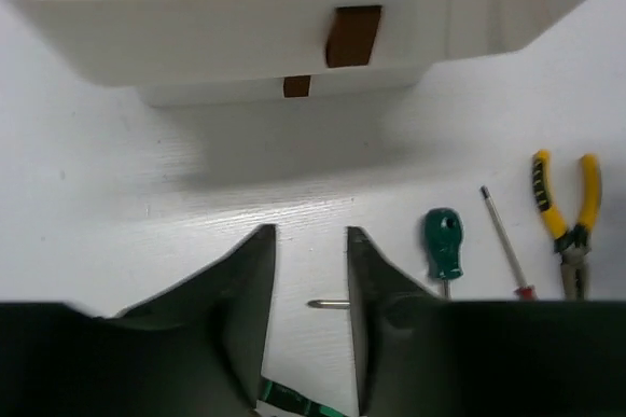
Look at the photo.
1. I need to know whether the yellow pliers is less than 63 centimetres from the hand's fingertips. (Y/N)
Y.
